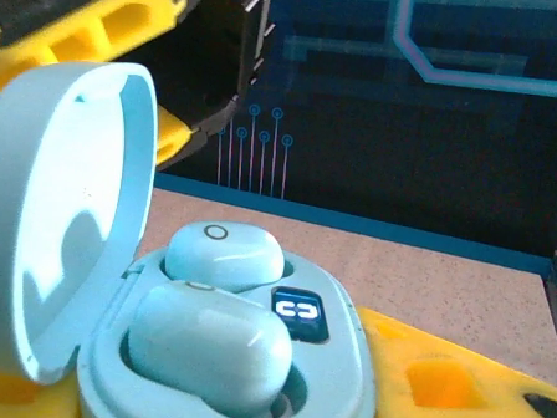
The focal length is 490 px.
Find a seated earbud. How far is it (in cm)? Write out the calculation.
Position in the image: (200, 341)
Edge pixels: (136, 310), (285, 380)
Apparent span = √((285 - 136)² + (380 - 310)²) = 165 px
Physical span ≈ 2.0 cm
Depth = focal length × physical span / apparent span = 490 × 2.0 / 165 = 5.9 cm
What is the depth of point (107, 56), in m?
0.098
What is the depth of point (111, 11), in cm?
8.7
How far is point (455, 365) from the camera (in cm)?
6.5
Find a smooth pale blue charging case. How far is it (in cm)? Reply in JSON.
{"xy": [45, 286], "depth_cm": 7.2}
